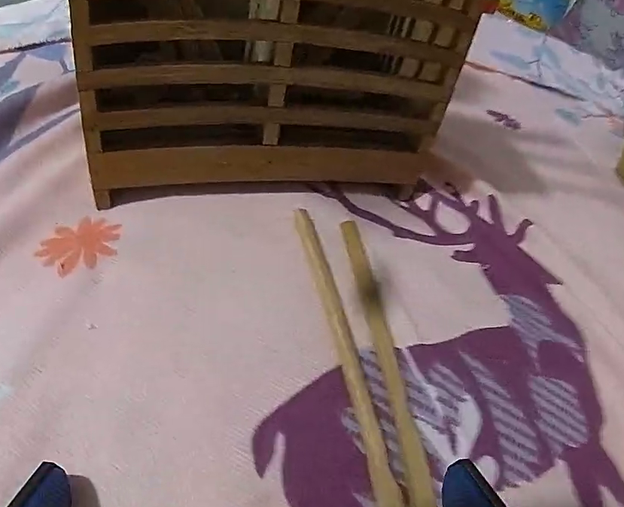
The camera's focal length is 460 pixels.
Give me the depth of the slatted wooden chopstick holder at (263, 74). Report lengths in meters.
0.153 meters

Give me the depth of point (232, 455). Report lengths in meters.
0.111 meters

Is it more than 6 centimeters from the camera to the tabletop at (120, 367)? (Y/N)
Y

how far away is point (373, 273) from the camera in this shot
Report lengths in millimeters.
169 millimeters

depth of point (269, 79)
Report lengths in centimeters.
15.6 centimeters

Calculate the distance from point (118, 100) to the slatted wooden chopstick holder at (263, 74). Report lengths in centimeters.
5.1 centimeters

